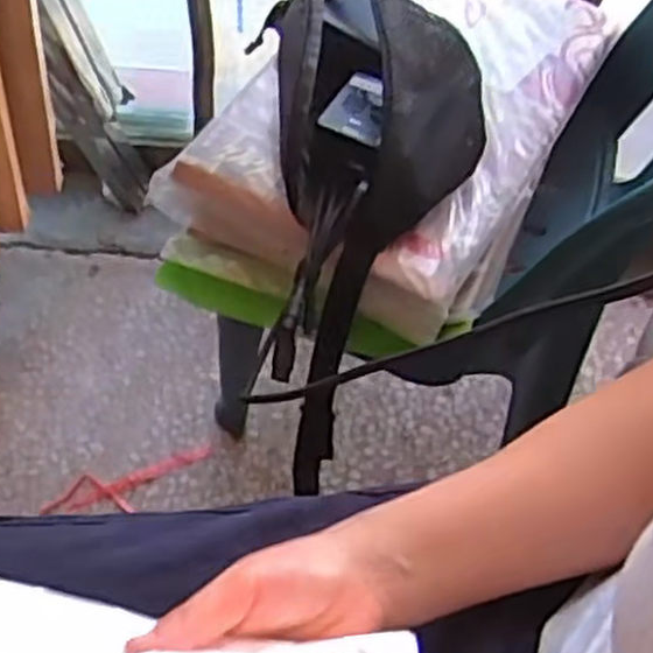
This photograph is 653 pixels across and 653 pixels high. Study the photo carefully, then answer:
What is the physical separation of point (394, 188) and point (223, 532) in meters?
0.29

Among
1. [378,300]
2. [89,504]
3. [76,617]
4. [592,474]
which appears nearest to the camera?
[76,617]

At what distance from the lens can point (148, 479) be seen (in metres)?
1.00

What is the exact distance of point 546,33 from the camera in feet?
2.65

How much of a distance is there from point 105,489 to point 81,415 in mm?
92

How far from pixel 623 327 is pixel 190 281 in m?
0.60

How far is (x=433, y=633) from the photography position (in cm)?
45.7

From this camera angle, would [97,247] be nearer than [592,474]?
No

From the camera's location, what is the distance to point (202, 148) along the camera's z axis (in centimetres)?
72.0

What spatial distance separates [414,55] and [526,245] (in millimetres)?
216

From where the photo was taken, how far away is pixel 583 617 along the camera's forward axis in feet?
1.46

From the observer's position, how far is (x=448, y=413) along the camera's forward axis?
3.462ft

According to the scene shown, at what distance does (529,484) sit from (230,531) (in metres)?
0.17

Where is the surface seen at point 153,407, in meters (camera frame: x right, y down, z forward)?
(-0.197, 0.092, 1.036)

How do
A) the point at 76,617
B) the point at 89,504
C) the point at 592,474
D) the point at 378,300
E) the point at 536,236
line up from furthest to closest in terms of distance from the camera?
1. the point at 89,504
2. the point at 536,236
3. the point at 378,300
4. the point at 592,474
5. the point at 76,617

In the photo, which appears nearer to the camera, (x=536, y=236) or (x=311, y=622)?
(x=311, y=622)

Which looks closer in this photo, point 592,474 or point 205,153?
point 592,474

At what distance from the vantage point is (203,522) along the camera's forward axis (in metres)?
0.53

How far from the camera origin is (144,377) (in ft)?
3.46

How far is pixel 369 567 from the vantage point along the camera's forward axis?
44.5 centimetres

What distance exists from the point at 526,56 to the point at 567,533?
0.47 m

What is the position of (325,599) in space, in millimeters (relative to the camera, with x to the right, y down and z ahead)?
(-1, 126, 431)

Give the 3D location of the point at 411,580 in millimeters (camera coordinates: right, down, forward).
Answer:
(39, 120, 448)
